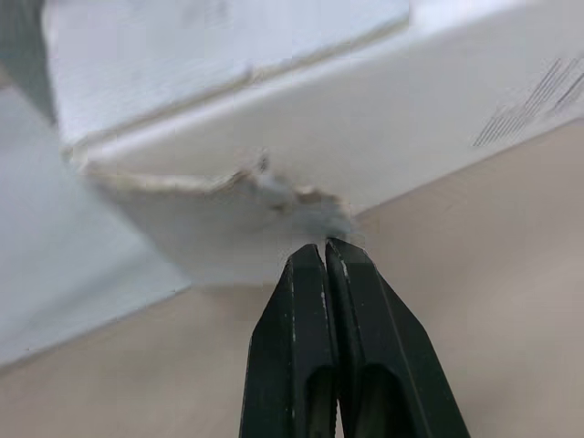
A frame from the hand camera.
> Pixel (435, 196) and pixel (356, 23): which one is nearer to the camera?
pixel (356, 23)
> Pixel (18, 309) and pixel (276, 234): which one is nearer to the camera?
pixel (276, 234)
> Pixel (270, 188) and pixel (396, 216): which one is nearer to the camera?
pixel (270, 188)
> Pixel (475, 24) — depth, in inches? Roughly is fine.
3 inches
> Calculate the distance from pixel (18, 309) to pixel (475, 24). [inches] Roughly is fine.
8 inches
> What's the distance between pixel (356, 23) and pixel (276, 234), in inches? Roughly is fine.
2 inches
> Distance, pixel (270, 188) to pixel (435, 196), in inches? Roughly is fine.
4 inches
